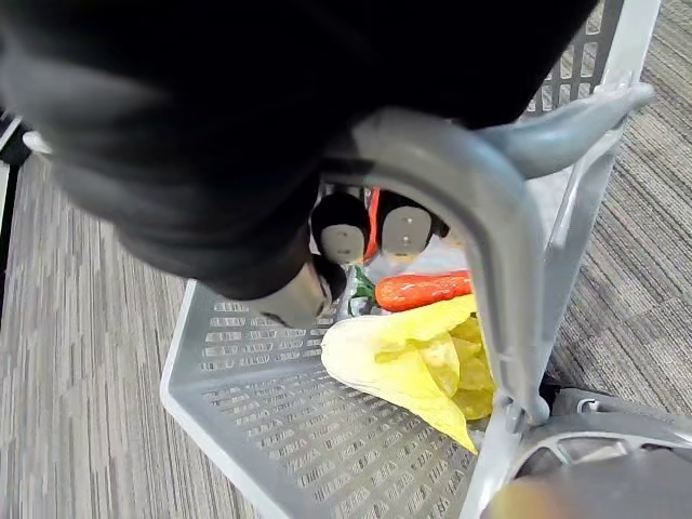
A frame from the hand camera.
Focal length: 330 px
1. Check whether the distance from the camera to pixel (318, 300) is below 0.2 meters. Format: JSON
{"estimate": true}
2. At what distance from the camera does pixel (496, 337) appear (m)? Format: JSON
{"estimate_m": 0.080}
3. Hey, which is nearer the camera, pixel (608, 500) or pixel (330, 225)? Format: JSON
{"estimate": "pixel (330, 225)"}
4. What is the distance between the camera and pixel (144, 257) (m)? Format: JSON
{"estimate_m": 0.069}
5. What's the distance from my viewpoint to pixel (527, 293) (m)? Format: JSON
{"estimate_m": 0.069}
